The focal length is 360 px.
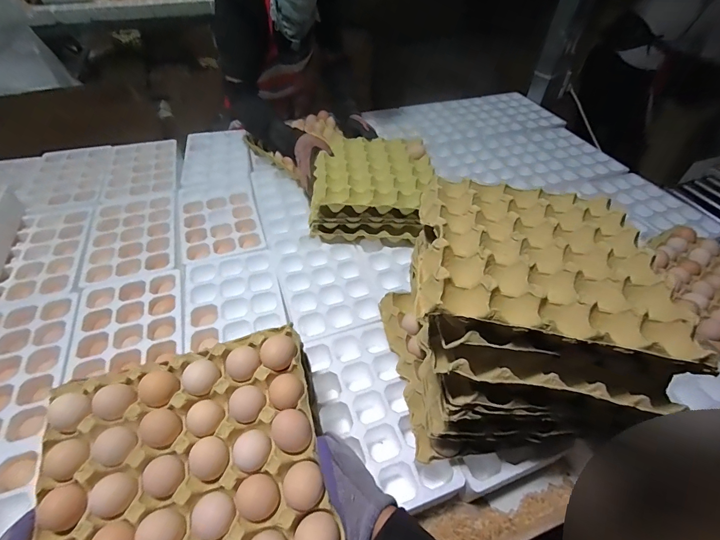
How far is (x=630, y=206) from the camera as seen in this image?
1.034 metres

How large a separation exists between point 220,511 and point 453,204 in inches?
18.12

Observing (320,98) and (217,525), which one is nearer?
(217,525)

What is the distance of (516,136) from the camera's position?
1312mm

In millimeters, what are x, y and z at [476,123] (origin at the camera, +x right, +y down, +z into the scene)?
(439, -555, 1373)

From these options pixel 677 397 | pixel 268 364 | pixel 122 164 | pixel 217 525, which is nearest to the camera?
pixel 217 525

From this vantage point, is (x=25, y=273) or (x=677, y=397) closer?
(x=677, y=397)

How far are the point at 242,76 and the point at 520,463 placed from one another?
1.144 metres

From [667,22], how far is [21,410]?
9.445ft

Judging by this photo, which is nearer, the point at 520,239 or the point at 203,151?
the point at 520,239

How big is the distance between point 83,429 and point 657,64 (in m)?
2.794

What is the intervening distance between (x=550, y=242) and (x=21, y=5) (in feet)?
8.310

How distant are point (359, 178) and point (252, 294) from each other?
345 mm

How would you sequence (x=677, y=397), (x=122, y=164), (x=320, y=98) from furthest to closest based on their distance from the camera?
(x=320, y=98) → (x=122, y=164) → (x=677, y=397)

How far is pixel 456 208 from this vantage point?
51.2cm

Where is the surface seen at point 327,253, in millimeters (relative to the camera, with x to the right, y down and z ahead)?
(-74, -38, 830)

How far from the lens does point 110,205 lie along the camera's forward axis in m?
0.928

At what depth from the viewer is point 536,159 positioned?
1192mm

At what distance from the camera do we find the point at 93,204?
925 millimetres

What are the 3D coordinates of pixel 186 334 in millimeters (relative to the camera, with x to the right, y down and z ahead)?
(-319, 119, 667)

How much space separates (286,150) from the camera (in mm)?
962

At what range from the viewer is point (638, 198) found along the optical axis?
1.065 m

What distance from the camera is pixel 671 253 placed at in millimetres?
820
